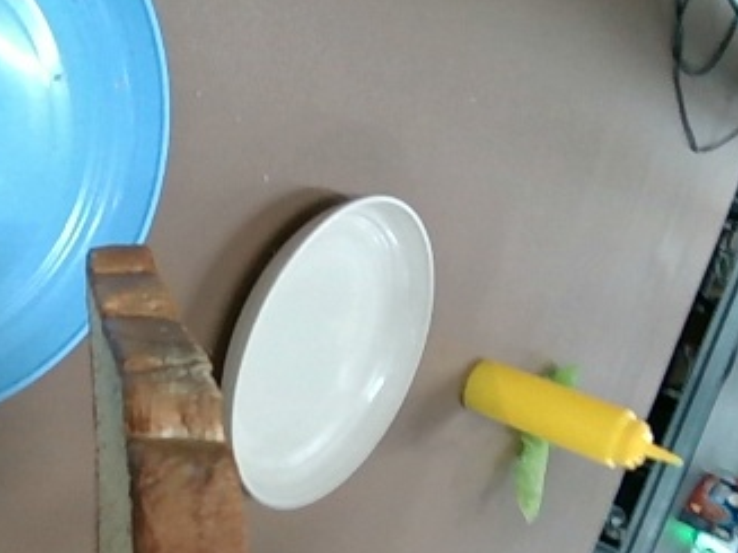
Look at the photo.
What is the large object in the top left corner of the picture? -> It is a round, shiny blue dish, only partly in view.
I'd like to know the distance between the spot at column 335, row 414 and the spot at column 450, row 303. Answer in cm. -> roughly 17.0 cm
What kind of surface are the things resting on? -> A plain brownish-grey tabletop
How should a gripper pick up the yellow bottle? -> Grip it gently around the middle of its body, across its narrow width, so that it isn't squeezed too hard.
